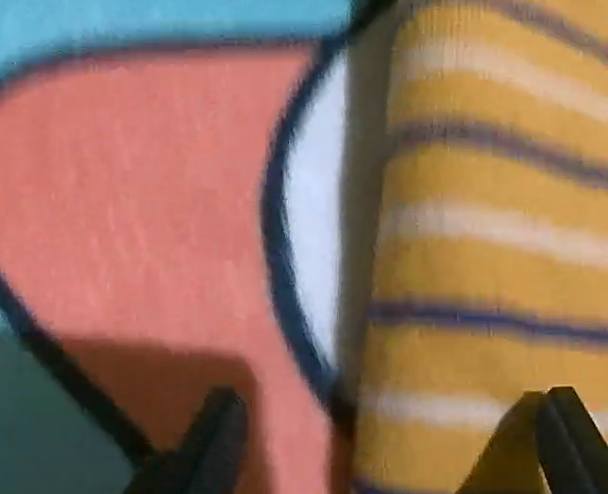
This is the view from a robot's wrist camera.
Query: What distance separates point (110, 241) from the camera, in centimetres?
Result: 15.5
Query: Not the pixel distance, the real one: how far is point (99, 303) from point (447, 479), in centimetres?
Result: 9.8
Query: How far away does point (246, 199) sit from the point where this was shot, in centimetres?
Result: 16.8
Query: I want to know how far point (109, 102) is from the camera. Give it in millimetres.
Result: 166
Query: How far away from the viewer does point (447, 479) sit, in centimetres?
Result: 11.5
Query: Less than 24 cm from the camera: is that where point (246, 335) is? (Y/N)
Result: Y
